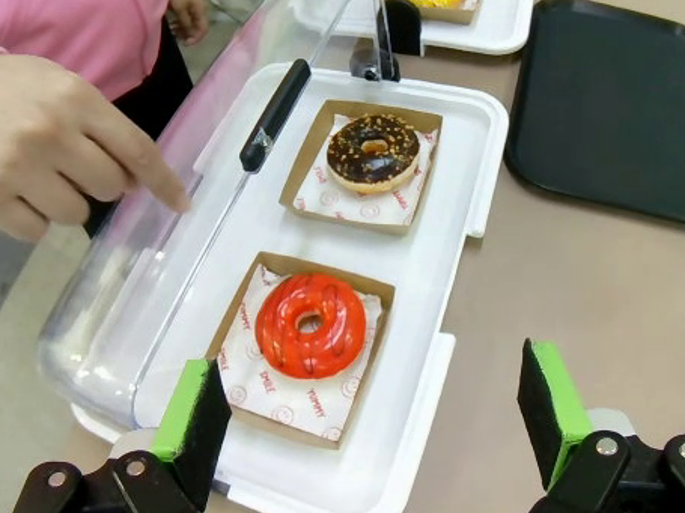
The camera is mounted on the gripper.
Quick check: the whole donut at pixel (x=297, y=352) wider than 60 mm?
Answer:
yes
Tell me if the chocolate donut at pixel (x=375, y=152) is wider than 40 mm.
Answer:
yes
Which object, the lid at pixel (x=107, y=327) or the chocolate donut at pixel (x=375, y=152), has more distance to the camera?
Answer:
The chocolate donut is deeper.
